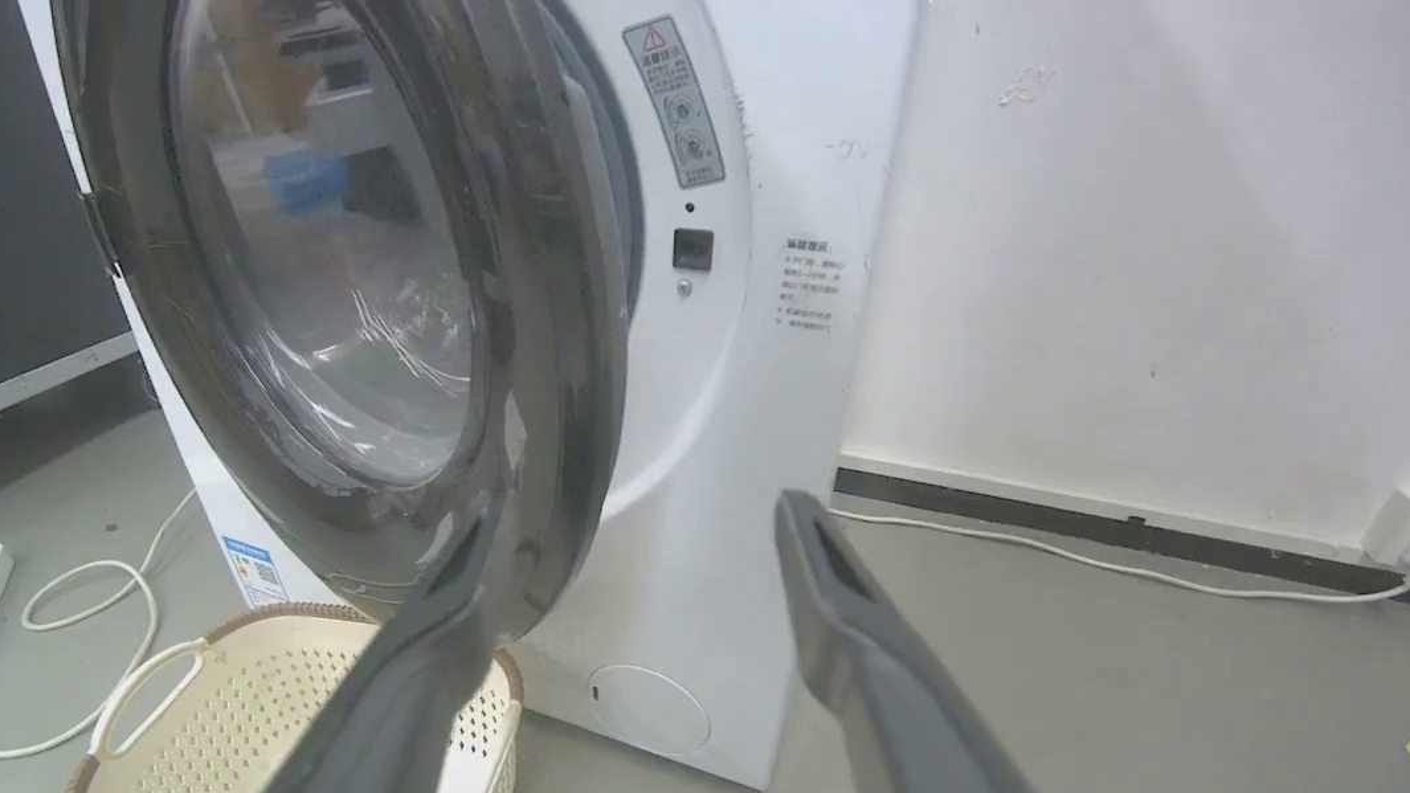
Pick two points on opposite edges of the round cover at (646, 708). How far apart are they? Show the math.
Physical size ≈ 11.0 cm
Edge pixels: (591, 688), (710, 733)
Size in pixels = √((710 − 591)² + (733 − 688)²) = 127 px
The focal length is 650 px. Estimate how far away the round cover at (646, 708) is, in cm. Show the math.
Distance from the camera = focal length × physical size ÷ size in pixels = 650 × 11.0 ÷ 127 = 56.3 cm
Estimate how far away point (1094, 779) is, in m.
0.598
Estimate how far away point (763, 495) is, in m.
0.405
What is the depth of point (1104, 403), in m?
0.788
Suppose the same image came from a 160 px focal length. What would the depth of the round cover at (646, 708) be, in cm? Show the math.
Distance from the camera = focal length × physical size ÷ size in pixels = 160 × 11.0 ÷ 127 = 13.9 cm
